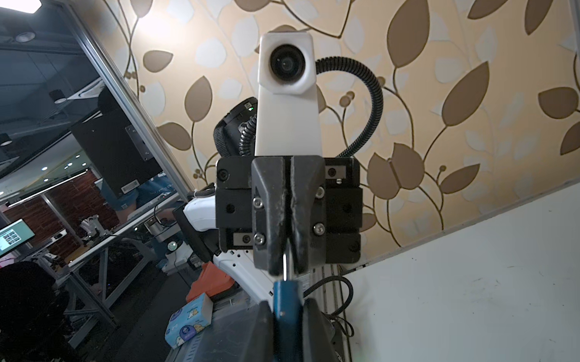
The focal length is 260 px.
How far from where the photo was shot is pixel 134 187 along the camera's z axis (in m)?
0.82

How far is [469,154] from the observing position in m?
0.68

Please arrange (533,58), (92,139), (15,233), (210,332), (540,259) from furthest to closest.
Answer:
(15,233) → (210,332) → (92,139) → (533,58) → (540,259)

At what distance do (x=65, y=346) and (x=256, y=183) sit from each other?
306.6cm

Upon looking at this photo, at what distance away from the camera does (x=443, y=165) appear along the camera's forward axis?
2.267ft

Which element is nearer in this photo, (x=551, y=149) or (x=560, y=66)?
(x=560, y=66)

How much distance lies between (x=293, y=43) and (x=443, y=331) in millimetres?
564

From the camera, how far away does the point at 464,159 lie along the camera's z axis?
2.230 feet

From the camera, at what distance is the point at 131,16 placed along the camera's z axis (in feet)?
2.03

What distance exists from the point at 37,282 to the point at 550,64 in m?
3.19

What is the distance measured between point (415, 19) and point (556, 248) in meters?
0.53

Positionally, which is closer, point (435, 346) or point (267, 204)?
point (267, 204)

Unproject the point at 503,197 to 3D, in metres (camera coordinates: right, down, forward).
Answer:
(0.582, 0.040, 0.707)

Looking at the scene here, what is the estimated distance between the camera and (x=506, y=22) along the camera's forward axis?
0.56 metres

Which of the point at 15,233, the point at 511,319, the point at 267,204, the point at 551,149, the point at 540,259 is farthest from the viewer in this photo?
the point at 15,233

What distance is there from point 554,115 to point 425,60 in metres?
0.35

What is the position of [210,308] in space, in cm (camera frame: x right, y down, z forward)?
(-27.0, 40.8, 89.7)

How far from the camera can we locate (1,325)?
1883 millimetres

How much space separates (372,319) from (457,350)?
16.7cm

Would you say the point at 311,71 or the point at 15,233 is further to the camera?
the point at 15,233

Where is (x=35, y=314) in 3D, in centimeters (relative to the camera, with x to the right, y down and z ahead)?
(-195.5, 95.2, 201.2)

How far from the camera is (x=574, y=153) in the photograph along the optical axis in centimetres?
65.3

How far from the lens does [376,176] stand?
716mm
